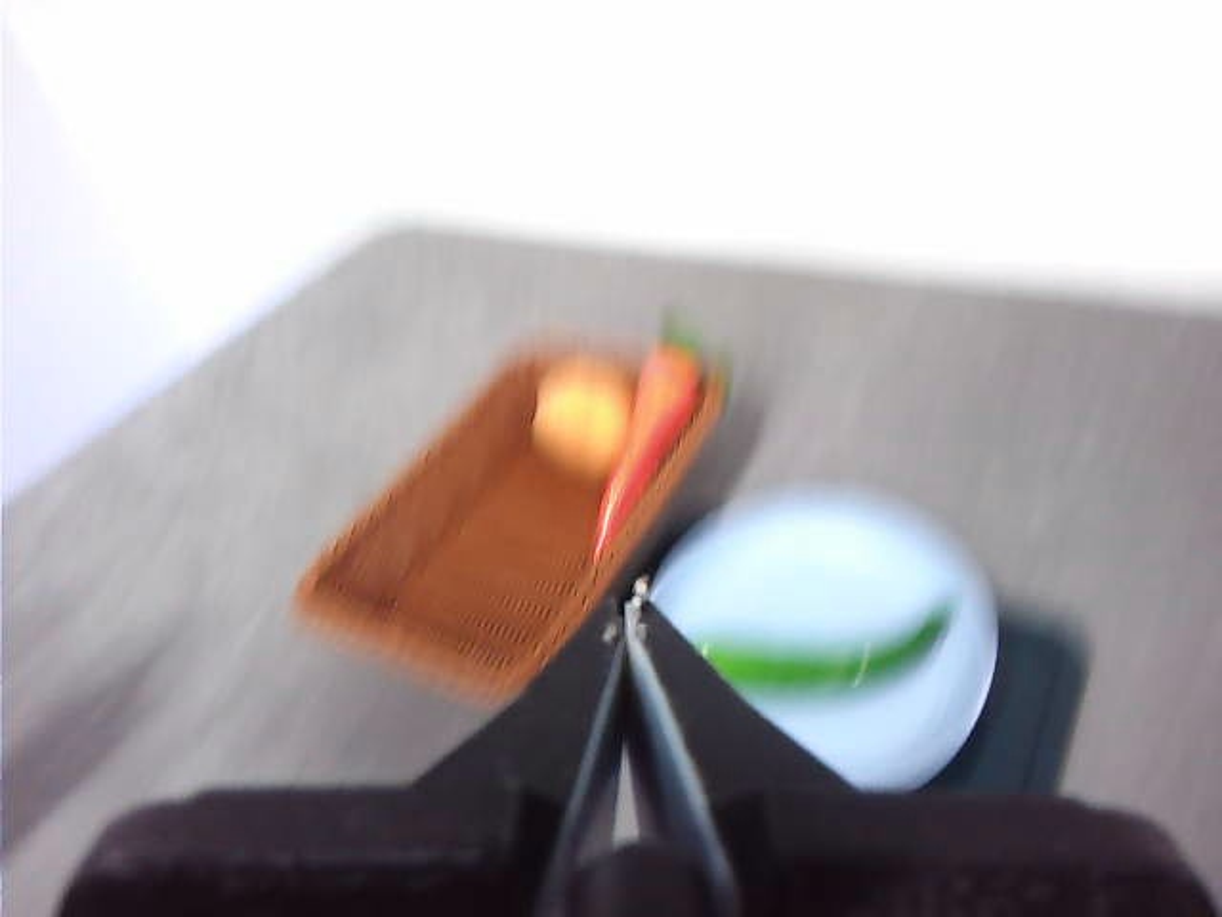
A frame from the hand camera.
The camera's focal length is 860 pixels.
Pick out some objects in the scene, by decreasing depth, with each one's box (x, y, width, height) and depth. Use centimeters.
- orange fruit: [533, 355, 99, 123]; 61.5 cm
- red carrot: [594, 344, 107, 216]; 60.2 cm
- brown tray: [298, 352, 426, 347]; 60.0 cm
- white plate: [651, 487, 346, 302]; 54.3 cm
- green chili pepper: [699, 602, 254, 90]; 48.6 cm

